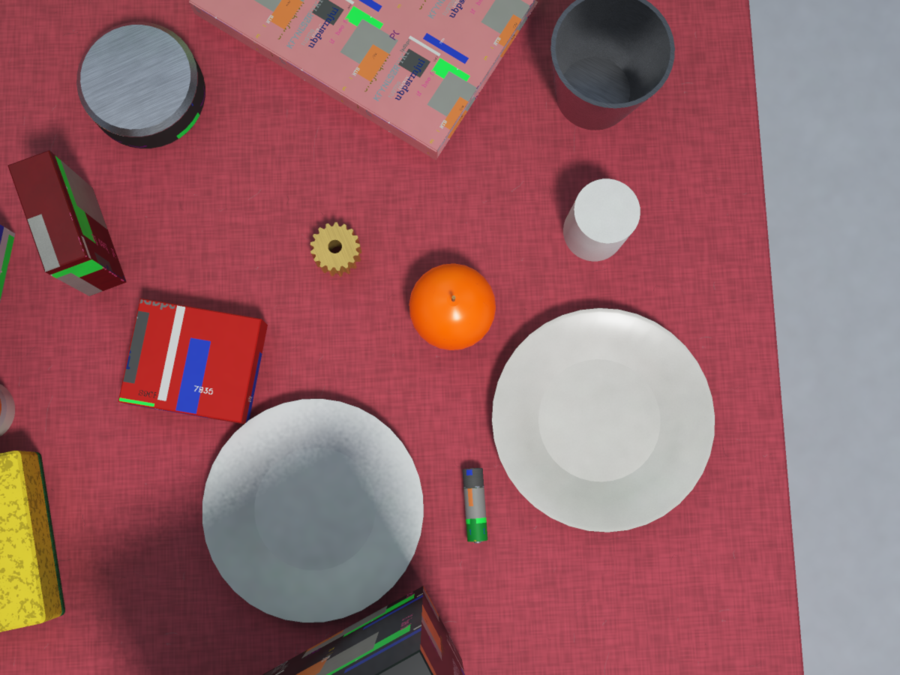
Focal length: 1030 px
The photo places the box at pixel (67,224) at a depth of 65.7 centimetres.
The distance between the lens and the plate at pixel (603,420) is 73.1 centimetres.
Depth comparison of the spot at pixel (841,628) and the spot at pixel (448,1): the farther is the spot at pixel (841,628).
The spot at pixel (334,562) sits 71.4 centimetres from the camera.
Relative to the camera, the spot at pixel (606,466) sits at a depth of 72.7 centimetres.
